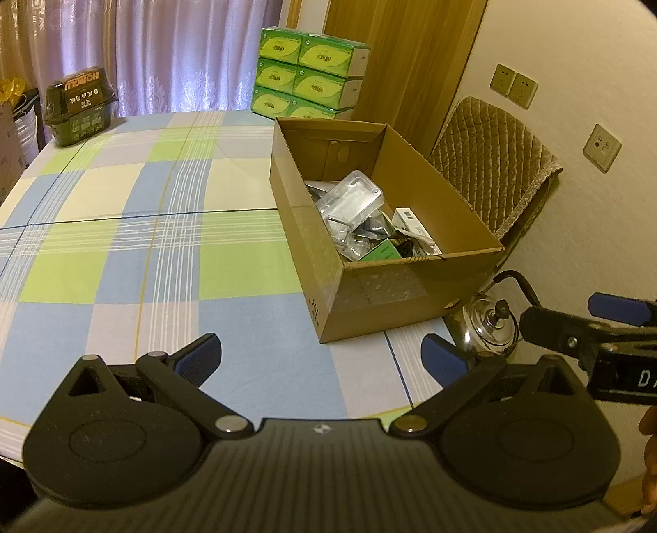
The distance between the lens and the green packet at (382,251) is 30 centimetres.
Looking through the camera, the spot at pixel (509,340) is about 59 centimetres away.
The white carton at (413,226) sits 46 centimetres from the camera.
The 3D distance between the spot at pixel (315,269) and the green packet at (382,251) comes to 7 centimetres.
Checking the checked tablecloth at (144,246) against the spot at pixel (566,234), the one with less depth is the checked tablecloth at (144,246).
The direct distance between the dark green lidded tub at (80,107) and the padded chair at (493,164) works out to 108 centimetres.
Measured point to point, the spot at pixel (80,294) and the white carton at (413,226) are 50 centimetres apart.
Of the padded chair at (493,164) and the steel kettle at (493,324), the more remote from the camera is the padded chair.
